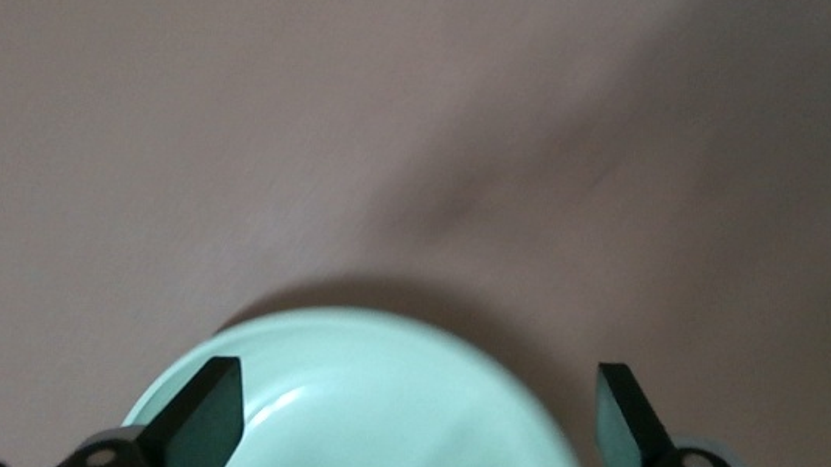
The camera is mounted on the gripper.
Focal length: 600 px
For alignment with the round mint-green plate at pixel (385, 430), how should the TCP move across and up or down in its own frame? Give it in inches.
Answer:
left by 0.8 in, down by 2.1 in
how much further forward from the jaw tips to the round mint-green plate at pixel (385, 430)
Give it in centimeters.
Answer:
8.2 cm
